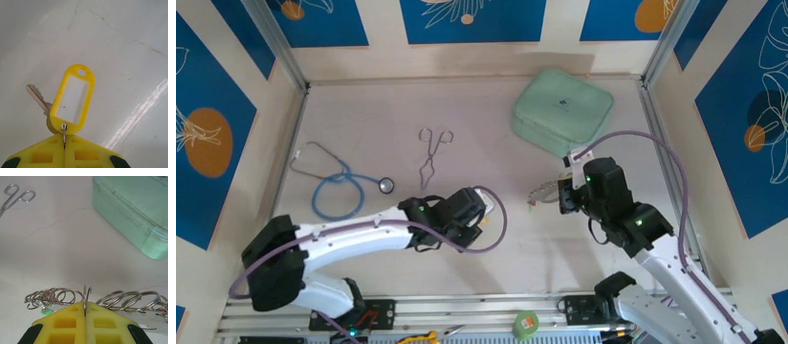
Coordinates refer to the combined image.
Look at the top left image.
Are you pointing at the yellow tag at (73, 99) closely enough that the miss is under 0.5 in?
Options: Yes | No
No

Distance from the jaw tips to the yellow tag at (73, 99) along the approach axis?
0.3 in.

